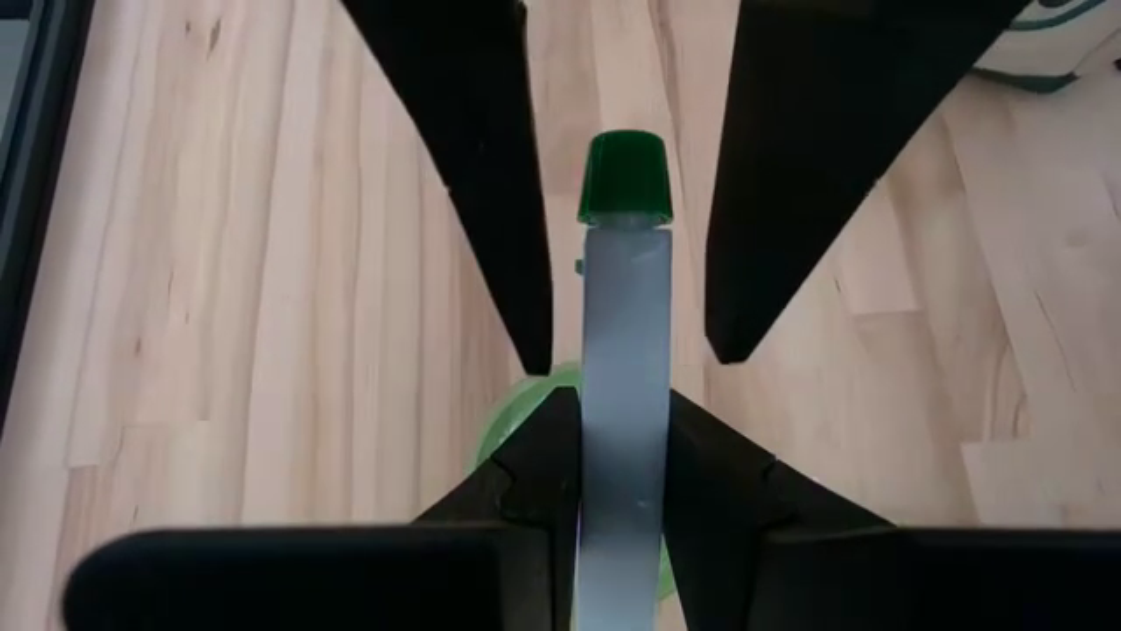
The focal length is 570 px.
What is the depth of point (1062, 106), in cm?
38.3
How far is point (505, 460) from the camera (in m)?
0.075
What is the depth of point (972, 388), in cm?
32.6
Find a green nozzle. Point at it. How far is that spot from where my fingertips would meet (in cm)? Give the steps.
Where the fingertips would meet: at (617, 419), depth ≈ 11.0 cm
Green nozzle: at (624, 179), depth ≈ 8.8 cm
Ahead = object depth - fingertip depth = 8.8 - 11.0 = -2.2 cm
Right of the fingertips ≈ -0.1 cm
Down from the fingertips ≈ -4.1 cm
Total distance = √(ahead² + right² + down²) = √((-2.2)² + (-0.1)² + (-4.1)²) = 4.7 cm
